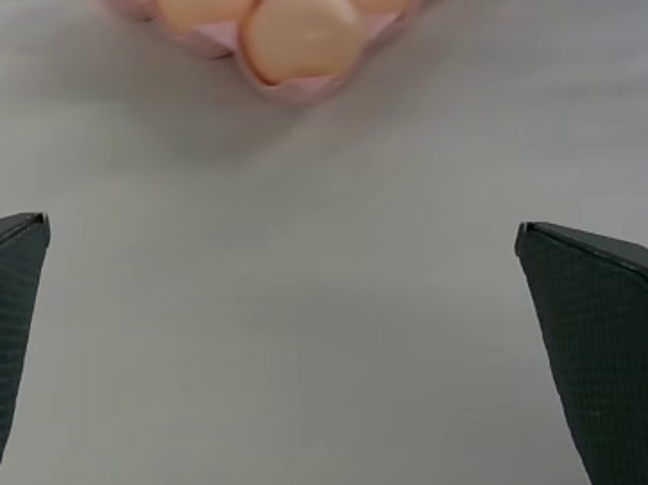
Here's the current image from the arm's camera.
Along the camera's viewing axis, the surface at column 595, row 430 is 9 centimetres out.
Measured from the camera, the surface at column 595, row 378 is 9 centimetres away.
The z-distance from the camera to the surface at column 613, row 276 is 8 centimetres.
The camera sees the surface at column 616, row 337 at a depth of 8 centimetres.
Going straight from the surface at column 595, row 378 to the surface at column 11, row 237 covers 7 centimetres.
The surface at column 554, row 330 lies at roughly 10 centimetres from the camera.
